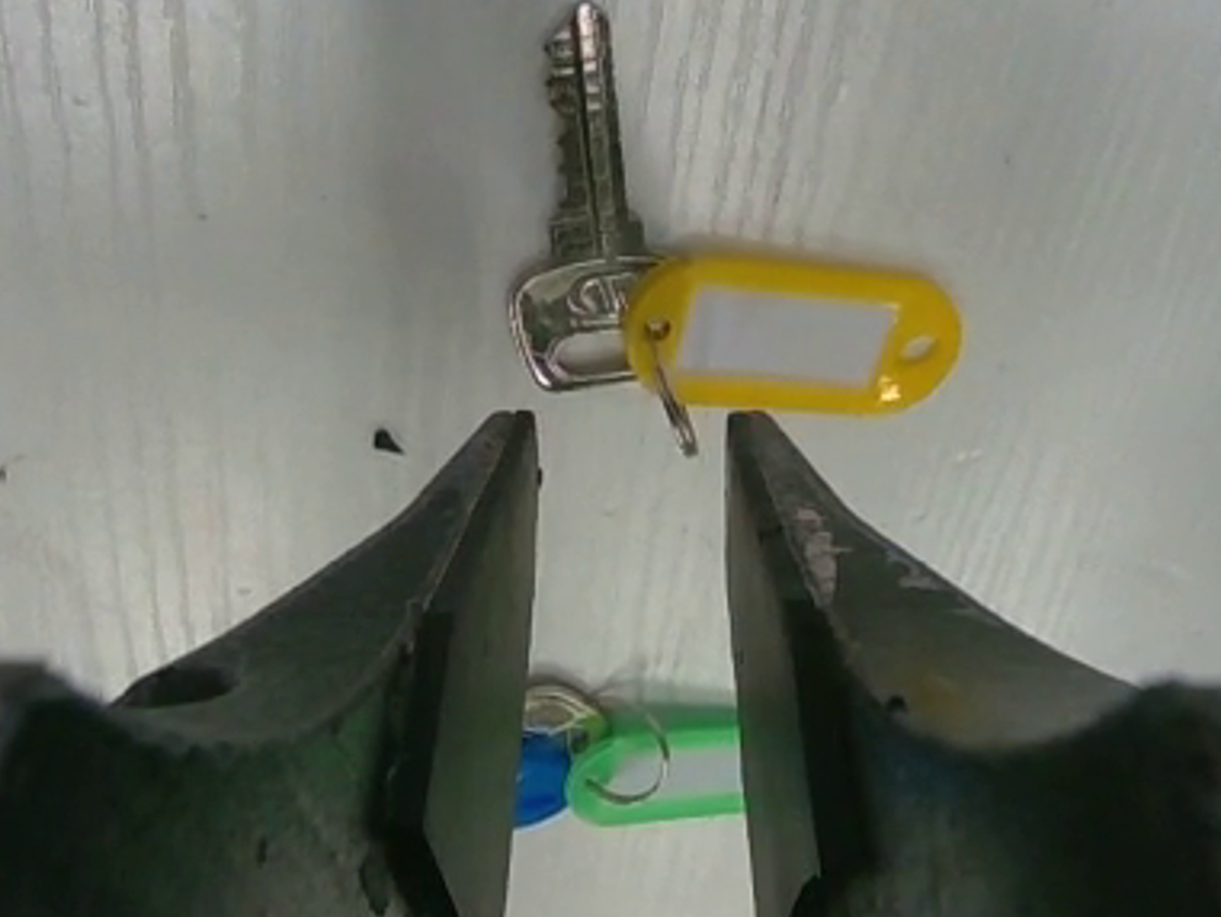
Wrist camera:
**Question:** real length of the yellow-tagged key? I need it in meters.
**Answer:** 0.05 meters

